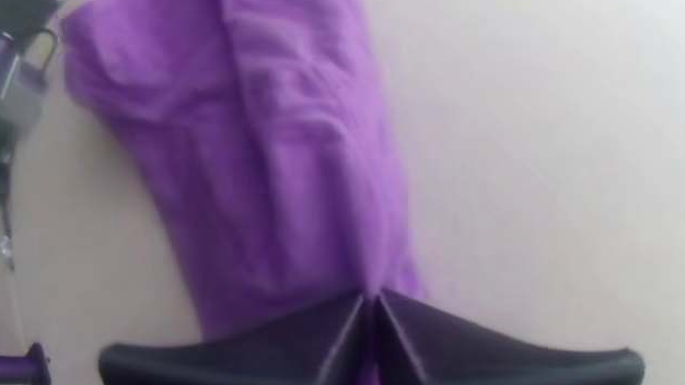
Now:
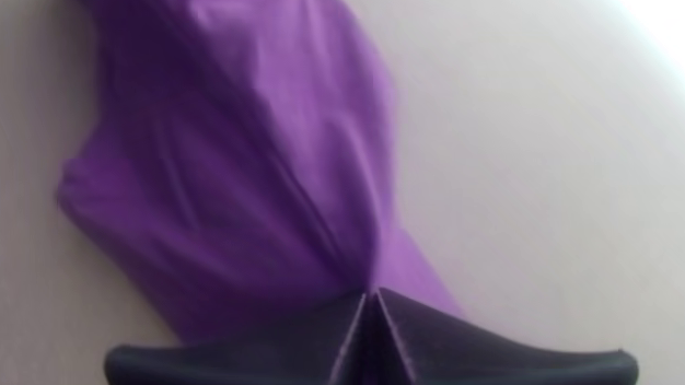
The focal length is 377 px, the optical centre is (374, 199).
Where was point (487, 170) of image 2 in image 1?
[657, 305]
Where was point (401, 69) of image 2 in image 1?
[567, 180]
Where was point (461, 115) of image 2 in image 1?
[634, 237]
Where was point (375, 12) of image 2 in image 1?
[529, 93]
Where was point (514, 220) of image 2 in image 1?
[675, 360]
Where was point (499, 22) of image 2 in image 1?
[670, 89]
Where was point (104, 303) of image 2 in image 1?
out of view
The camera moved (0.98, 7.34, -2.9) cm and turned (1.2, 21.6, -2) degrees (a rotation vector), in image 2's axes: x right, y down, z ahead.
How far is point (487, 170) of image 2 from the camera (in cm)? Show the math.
In image 1: (657, 305)
Lens distortion: too large to triangulate
Depth ≈ 20.2 cm
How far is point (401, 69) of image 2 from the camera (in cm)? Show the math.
In image 1: (567, 180)
Lens distortion: too large to triangulate
Depth ≈ 21.3 cm
